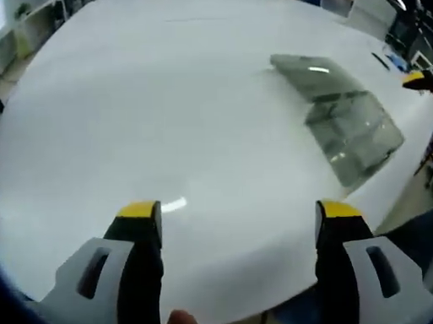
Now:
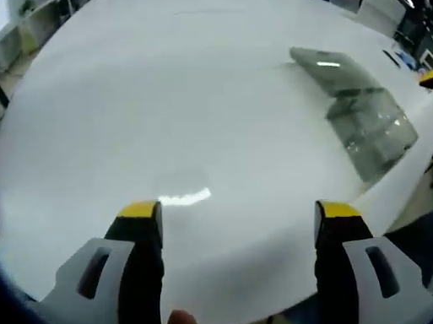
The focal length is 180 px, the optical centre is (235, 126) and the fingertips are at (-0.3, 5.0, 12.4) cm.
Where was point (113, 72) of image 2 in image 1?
[106, 78]
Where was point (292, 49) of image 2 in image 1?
[273, 56]
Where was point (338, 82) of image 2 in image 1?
[317, 87]
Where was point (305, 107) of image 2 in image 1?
[285, 113]
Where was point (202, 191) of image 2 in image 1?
[194, 197]
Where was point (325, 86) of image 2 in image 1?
[304, 92]
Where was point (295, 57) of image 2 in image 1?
[275, 64]
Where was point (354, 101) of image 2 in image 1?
[335, 106]
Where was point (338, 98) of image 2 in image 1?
[315, 103]
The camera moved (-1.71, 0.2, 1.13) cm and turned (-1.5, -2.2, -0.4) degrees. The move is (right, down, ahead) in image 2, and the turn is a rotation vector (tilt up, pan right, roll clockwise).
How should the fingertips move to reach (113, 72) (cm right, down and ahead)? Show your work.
Match in image 1: (106, 78)
Lens distortion: too large to triangulate
Estimated depth ≈ 22.9 cm
Right of the camera ≈ -19.5 cm
Down from the camera ≈ -8.7 cm
Offset = (right, down, depth) − fingertips = (-19.5, -8.7, 22.9) − (-0.3, 5.0, 12.4) = (-19.2, -13.7, 10.5) cm
Would closing now pinch that exact spot? no
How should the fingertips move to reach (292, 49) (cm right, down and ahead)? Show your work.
Match in image 1: (273, 56)
Lens distortion: too large to triangulate
Estimated depth ≈ 27.4 cm
Right of the camera ≈ 9.6 cm
Down from the camera ≈ -13.1 cm
Offset = (right, down, depth) − fingertips = (9.6, -13.1, 27.4) − (-0.3, 5.0, 12.4) = (9.9, -18.1, 15.0) cm
Would closing now pinch that exact spot? no
